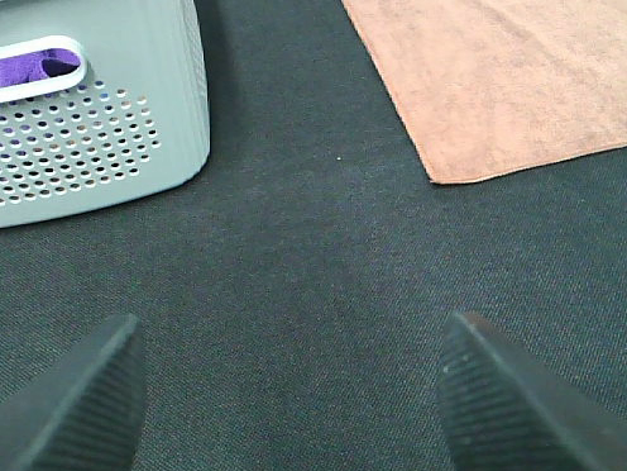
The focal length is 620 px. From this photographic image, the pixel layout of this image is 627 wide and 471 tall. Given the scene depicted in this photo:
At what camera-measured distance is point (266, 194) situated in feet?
1.511

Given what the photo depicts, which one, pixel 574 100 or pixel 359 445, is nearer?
pixel 359 445

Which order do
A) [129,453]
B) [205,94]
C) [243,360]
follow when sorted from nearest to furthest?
[129,453]
[243,360]
[205,94]

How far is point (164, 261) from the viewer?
1.401 feet

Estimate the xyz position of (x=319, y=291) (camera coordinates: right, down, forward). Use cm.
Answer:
(0.4, 3.7, 41.0)

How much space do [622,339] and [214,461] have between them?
24.8 cm

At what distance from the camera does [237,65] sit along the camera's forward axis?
552 millimetres

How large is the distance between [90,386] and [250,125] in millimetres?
427

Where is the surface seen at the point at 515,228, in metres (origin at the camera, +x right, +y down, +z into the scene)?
(0.138, -0.005, 0.437)

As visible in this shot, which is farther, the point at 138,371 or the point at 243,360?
the point at 243,360

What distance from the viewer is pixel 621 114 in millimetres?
500

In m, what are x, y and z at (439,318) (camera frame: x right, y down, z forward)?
(0.078, 0.051, 0.397)

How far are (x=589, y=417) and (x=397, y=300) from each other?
320 mm

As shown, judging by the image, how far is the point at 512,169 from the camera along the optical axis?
0.469 m

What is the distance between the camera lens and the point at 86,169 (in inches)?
16.34

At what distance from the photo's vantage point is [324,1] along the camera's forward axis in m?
0.605

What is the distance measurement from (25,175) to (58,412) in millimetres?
364

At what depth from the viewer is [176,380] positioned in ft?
1.234

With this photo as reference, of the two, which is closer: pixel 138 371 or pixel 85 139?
pixel 138 371

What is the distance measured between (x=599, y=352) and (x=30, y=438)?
0.369 metres

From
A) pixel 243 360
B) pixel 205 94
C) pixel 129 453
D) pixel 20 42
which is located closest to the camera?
pixel 129 453

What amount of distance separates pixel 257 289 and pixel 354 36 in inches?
11.11

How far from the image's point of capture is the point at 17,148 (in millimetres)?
387
